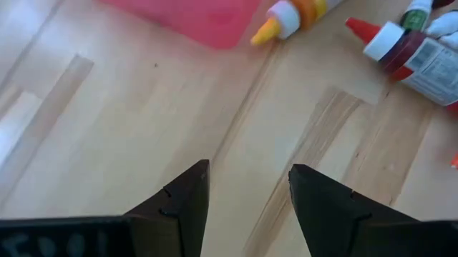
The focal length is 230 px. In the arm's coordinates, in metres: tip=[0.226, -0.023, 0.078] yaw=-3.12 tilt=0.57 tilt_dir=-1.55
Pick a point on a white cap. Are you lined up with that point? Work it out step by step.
White cap: pixel (385, 39)
Going straight down, the gripper lands at: (243, 176)
Gap right in the picture: about 0.105 m
Gap up in the picture: about 0.099 m
Picture right, in the arm's axes = (cos(yaw), sin(yaw)) = (cos(-3.12), sin(-3.12)) = (-1.000, -0.022)
Picture up, in the arm's axes = (-sin(yaw), cos(yaw)) = (0.022, -1.000)
Move = gap right * picture right + gap up * picture up = 0.105 * (-1.000, -0.022) + 0.099 * (0.022, -1.000) = (-0.103, -0.101) m
Goal = tip + move = (0.226, -0.023) + (-0.103, -0.101) = (0.123, -0.124) m
Distance to move = sqrt((-0.103)^2 + (-0.101)^2) = 0.144 m
Lined up (within 0.02 m)? 0.144 >= 0.02, so no
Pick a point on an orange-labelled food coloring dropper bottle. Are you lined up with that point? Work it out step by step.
Orange-labelled food coloring dropper bottle: pixel (293, 14)
Going straight down, the gripper lands at: (243, 176)
Gap right in the picture: about 0.039 m
Gap up in the picture: about 0.123 m
Picture right, in the arm's axes = (cos(yaw), sin(yaw)) = (cos(-3.12), sin(-3.12)) = (-1.000, -0.022)
Picture up, in the arm's axes = (-sin(yaw), cos(yaw)) = (0.022, -1.000)
Move = gap right * picture right + gap up * picture up = 0.039 * (-1.000, -0.022) + 0.123 * (0.022, -1.000) = (-0.036, -0.124) m
Goal = tip + move = (0.226, -0.023) + (-0.036, -0.124) = (0.190, -0.147) m
Distance to move = sqrt((-0.036)^2 + (-0.124)^2) = 0.129 m
Lined up (within 0.02 m)? 0.129 >= 0.02, so no
